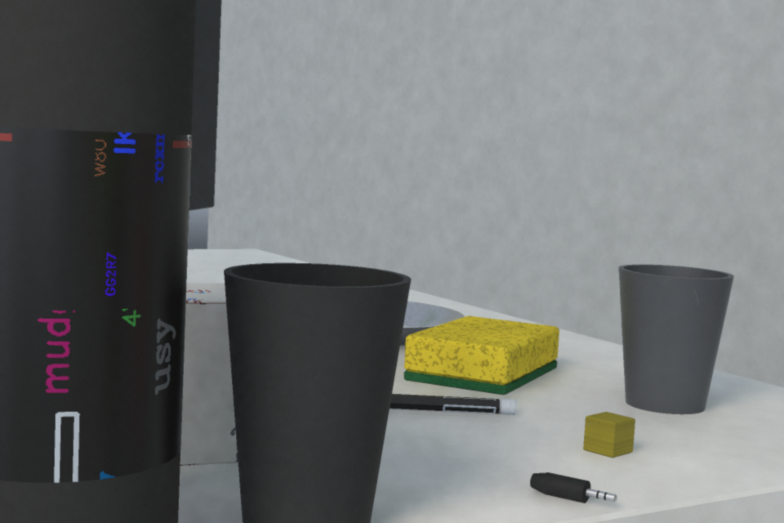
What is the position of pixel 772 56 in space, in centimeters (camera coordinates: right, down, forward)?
(102.6, -55.2, 319.7)

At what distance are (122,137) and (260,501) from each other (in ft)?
0.521

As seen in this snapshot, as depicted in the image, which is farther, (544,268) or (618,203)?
(544,268)

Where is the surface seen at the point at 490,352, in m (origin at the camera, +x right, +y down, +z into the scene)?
(0.061, 0.057, 0.739)

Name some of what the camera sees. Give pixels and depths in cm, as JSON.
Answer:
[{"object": "plug", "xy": [567, 488], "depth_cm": 52.7}]

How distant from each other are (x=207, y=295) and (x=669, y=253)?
3.068 metres

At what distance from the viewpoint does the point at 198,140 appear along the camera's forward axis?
1.069 metres

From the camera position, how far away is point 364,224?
4.717 meters

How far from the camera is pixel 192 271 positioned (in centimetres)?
125.8

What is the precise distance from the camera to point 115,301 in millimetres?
390

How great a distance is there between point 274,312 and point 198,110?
655 mm

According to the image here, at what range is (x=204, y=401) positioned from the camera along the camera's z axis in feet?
1.810

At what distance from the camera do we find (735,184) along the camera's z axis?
330.2 centimetres

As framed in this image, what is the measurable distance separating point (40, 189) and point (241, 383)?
0.122m

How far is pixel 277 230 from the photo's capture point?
5246 millimetres

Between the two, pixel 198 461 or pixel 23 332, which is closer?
pixel 23 332

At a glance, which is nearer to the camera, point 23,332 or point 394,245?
point 23,332

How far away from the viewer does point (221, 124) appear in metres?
5.623
